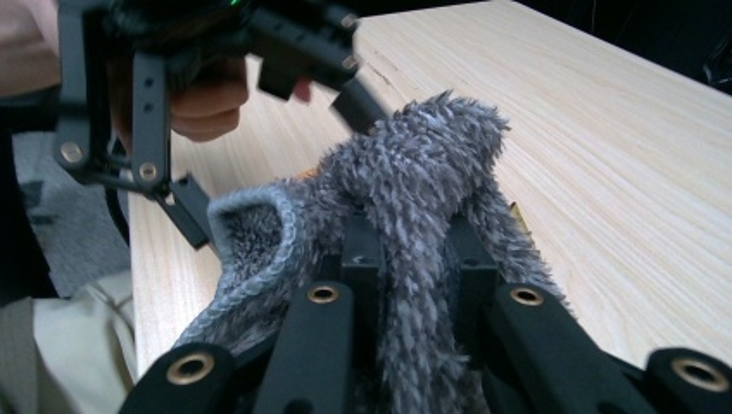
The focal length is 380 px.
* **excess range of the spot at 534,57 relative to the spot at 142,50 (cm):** 34
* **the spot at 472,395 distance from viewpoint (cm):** 7
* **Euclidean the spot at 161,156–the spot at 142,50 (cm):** 4
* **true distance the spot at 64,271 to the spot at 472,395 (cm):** 131
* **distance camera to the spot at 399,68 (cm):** 44
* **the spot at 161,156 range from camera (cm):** 13
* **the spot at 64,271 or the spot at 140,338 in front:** spot at 140,338
